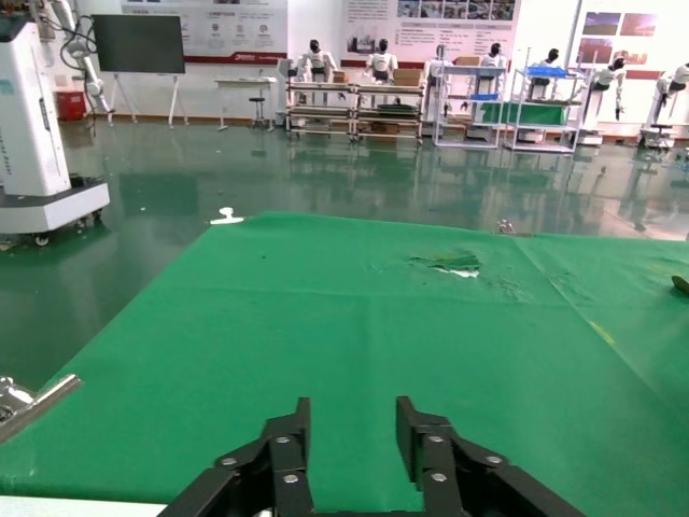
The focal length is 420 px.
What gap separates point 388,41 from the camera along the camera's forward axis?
5382mm

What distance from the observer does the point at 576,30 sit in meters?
5.087

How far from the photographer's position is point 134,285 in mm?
2007

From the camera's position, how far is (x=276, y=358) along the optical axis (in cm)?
42.7

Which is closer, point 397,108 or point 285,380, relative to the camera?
point 285,380

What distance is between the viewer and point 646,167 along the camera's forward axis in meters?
4.640

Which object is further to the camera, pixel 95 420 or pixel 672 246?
pixel 672 246

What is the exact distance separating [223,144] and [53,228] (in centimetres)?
290.6

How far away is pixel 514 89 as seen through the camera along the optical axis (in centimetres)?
506.9

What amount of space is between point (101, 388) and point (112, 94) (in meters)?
6.544

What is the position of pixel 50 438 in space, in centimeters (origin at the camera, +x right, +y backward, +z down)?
(-22.5, -32.2, 14.0)

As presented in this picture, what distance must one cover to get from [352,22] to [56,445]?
5.932 m

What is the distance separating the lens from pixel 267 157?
4.433m

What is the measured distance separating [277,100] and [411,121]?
180.1 cm

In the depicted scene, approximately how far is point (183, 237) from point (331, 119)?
344.6 centimetres

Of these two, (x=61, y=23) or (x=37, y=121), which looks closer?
(x=37, y=121)

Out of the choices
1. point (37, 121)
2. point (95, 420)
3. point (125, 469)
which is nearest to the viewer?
point (125, 469)

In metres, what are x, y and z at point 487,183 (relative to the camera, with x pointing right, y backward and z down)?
(1.361, -3.947, -0.682)

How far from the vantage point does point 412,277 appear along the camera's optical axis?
0.607 meters

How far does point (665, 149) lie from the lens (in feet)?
17.648

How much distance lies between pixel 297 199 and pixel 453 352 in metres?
2.979

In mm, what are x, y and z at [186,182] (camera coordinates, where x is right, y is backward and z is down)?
(-1320, -3590, -630)

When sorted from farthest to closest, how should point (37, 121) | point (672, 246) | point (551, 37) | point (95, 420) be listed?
point (551, 37) → point (37, 121) → point (672, 246) → point (95, 420)
